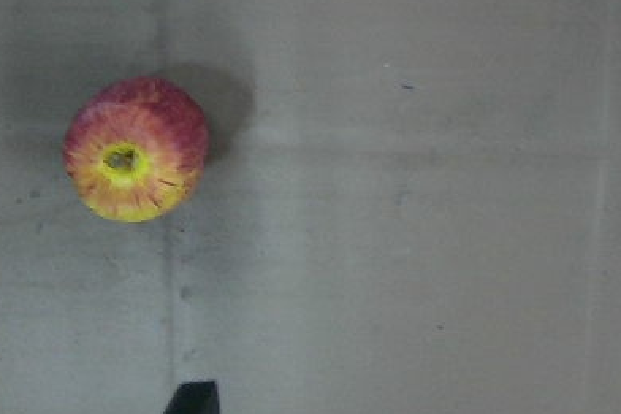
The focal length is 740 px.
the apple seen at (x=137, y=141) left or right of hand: left
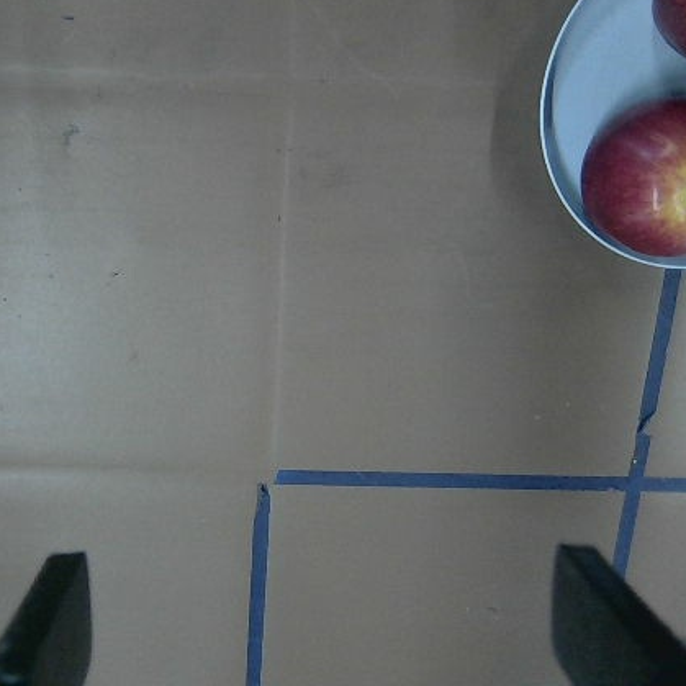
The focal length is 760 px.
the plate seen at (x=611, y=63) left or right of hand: right
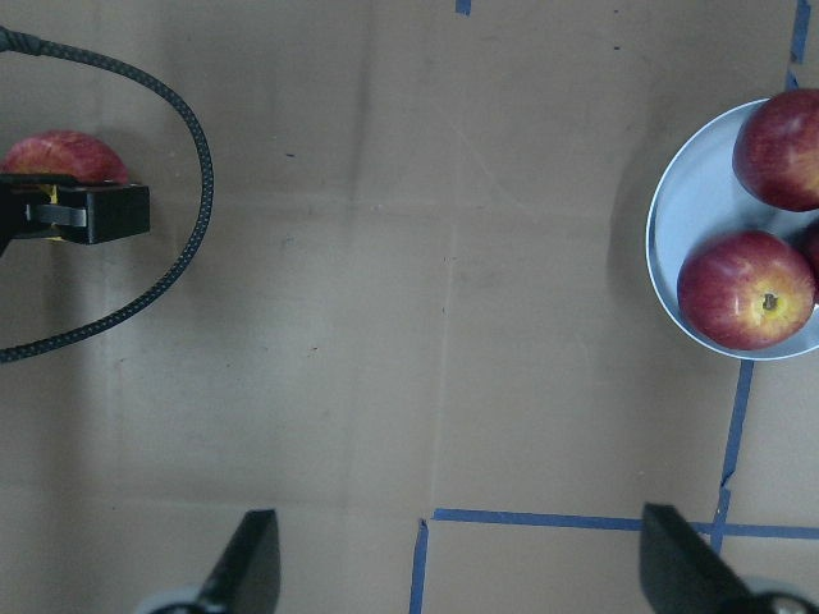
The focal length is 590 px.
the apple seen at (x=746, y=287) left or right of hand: right
